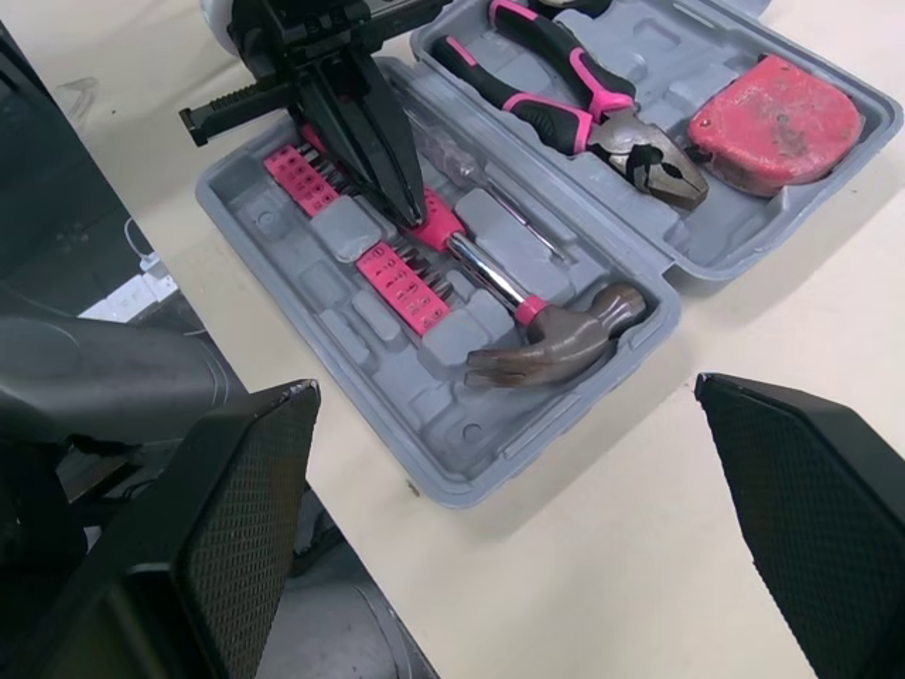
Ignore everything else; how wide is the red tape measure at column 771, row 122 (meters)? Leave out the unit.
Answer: 0.059
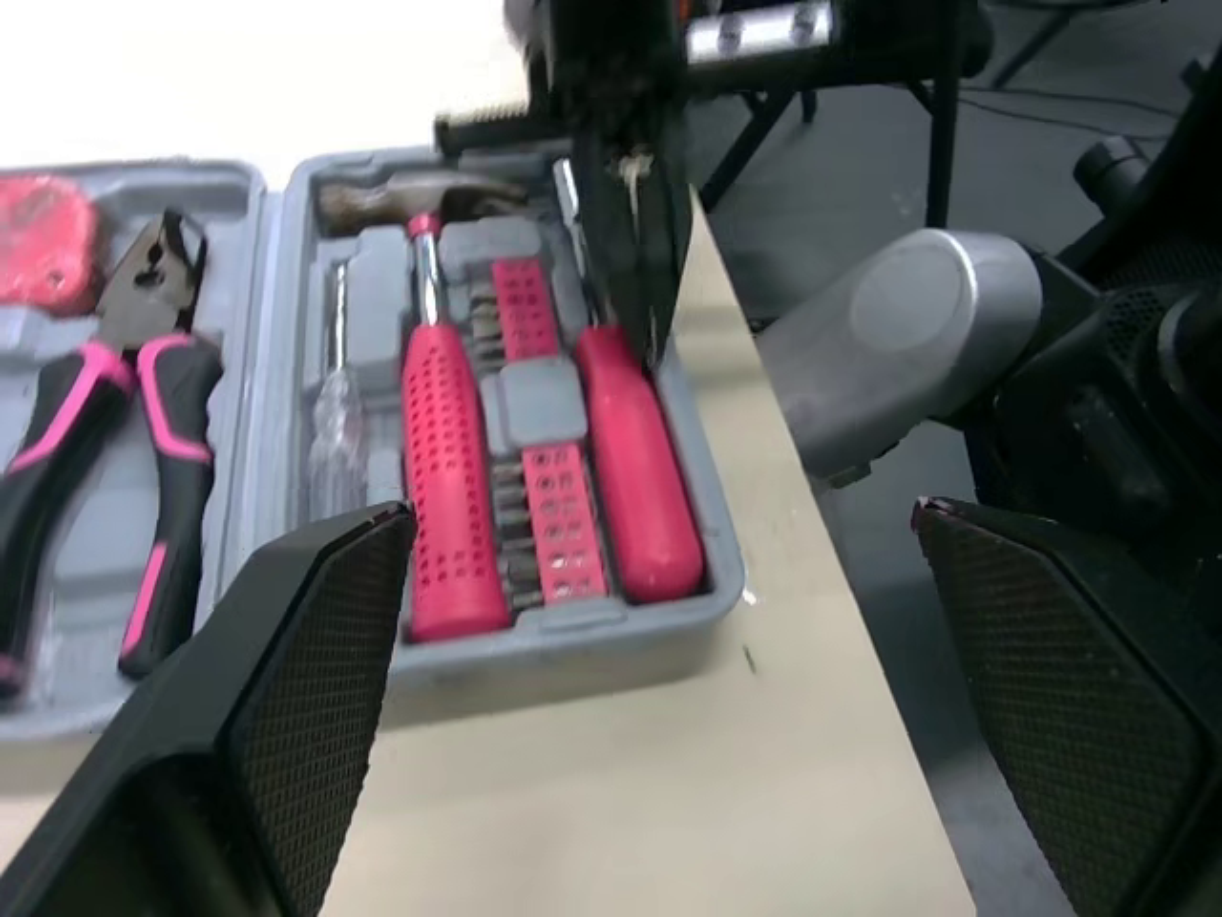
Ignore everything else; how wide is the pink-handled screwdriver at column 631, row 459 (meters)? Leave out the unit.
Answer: 0.022
